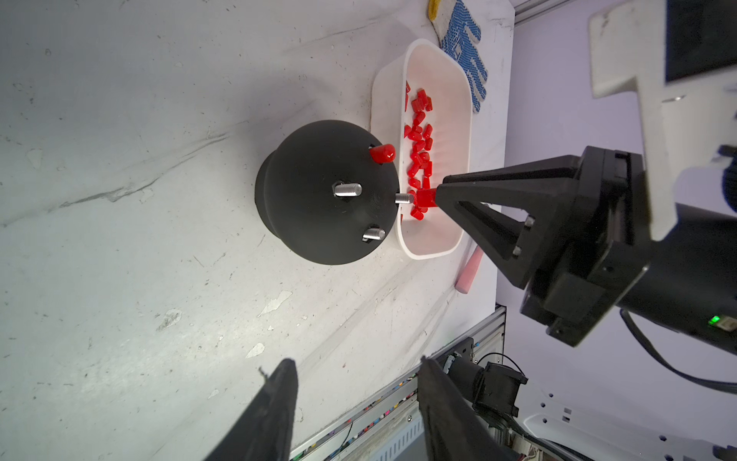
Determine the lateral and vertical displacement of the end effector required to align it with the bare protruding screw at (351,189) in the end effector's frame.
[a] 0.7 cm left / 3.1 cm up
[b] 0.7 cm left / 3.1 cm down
[a] 0.7 cm left / 3.1 cm up
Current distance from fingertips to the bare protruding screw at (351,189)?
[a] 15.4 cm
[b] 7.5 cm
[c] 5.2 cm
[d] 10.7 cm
[d] 10.7 cm
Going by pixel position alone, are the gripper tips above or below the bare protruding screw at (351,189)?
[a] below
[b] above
[a] below
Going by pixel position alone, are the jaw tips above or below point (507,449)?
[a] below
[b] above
[b] above
